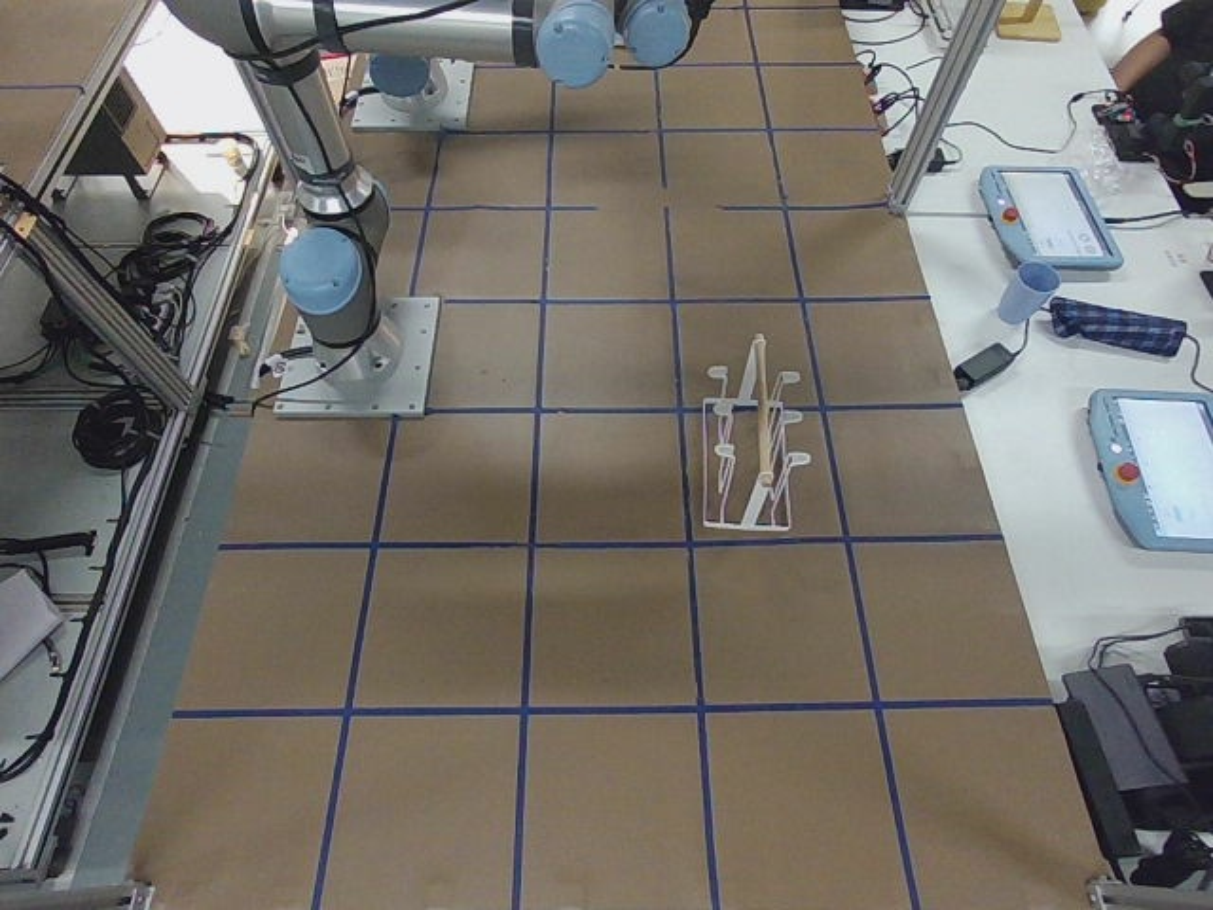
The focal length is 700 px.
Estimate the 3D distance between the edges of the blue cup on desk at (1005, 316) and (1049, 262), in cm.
12.7
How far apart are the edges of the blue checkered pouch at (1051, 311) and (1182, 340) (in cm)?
23.5
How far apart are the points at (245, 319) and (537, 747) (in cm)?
194.6
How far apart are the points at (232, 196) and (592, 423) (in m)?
1.919
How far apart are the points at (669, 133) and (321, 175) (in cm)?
81.1
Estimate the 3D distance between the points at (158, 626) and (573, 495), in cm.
138.8
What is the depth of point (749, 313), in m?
1.280
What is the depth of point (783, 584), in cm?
102.9
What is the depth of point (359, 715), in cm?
94.5
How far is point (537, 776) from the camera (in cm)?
90.7
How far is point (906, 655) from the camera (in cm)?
97.8
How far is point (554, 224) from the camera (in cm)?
139.8
